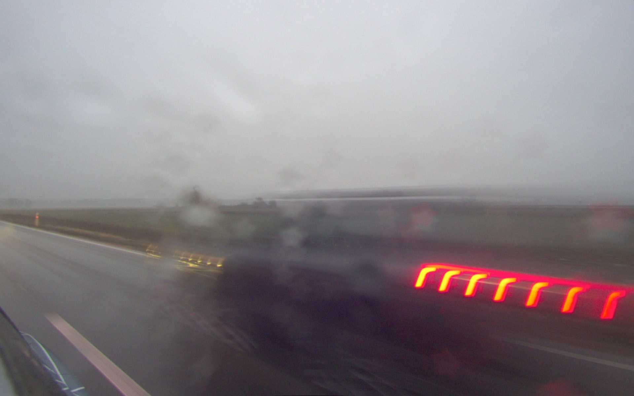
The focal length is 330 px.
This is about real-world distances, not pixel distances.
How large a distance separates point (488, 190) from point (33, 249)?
14.8m

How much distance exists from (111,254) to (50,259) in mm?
1665

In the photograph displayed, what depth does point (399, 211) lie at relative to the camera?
221 centimetres

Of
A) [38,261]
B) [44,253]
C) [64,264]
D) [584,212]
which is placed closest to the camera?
[584,212]

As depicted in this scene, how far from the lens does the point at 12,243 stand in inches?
545

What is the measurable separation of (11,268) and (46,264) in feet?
2.49

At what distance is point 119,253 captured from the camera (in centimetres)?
1092

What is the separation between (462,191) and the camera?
2.10 m

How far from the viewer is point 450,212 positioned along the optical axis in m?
1.99

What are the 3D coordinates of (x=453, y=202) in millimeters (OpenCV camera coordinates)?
(1039, 36, 2425)

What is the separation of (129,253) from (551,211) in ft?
39.2

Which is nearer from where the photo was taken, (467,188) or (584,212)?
(584,212)

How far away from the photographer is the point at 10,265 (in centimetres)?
833

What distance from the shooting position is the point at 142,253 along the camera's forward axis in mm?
11493

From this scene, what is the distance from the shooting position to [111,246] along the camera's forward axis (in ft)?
44.3

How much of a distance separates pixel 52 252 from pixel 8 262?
2.40 metres

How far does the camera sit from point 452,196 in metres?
2.27

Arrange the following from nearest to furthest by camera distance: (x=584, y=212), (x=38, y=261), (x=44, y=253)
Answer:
(x=584, y=212), (x=38, y=261), (x=44, y=253)

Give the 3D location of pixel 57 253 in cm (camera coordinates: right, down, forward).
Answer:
(-823, 180, 1068)

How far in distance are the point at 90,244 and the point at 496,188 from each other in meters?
16.3

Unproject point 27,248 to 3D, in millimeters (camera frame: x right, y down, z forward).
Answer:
(-10352, 1841, 11988)

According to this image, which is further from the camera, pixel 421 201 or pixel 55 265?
pixel 55 265

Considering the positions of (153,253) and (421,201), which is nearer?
(421,201)
